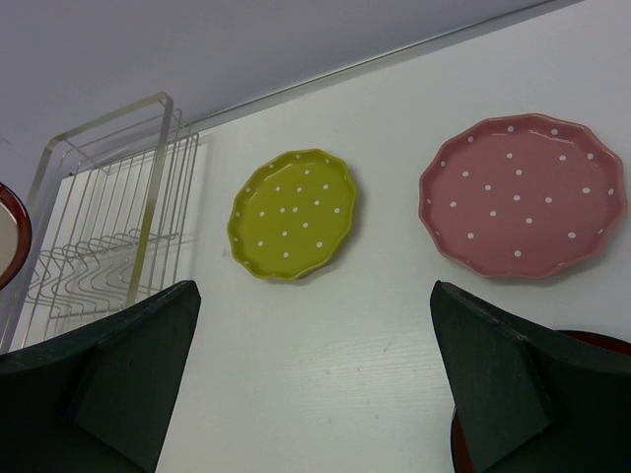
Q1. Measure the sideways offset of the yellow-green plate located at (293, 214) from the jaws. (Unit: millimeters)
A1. Roughly 28 mm to the left.

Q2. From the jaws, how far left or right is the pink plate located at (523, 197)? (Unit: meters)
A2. For the pink plate located at (523, 197): 0.223 m to the right.

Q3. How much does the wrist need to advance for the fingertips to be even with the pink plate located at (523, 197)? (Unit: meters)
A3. That'd be 0.219 m.

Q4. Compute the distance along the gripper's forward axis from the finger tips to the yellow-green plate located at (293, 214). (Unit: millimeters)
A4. Looks like 289 mm.

